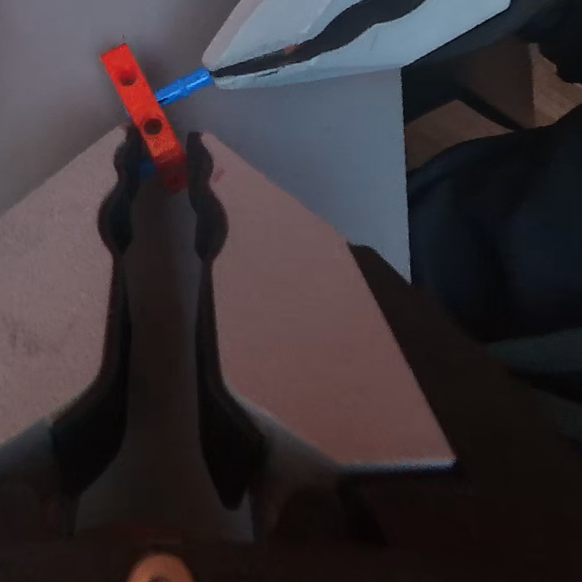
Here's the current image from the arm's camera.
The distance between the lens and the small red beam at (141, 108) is 13.8 cm.
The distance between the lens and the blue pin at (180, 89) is 14.4 cm.
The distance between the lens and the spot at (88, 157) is 10.8 cm.
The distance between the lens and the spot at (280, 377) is 7.7 cm.
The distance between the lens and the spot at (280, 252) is 9.5 cm.
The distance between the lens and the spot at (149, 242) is 15.3 cm.
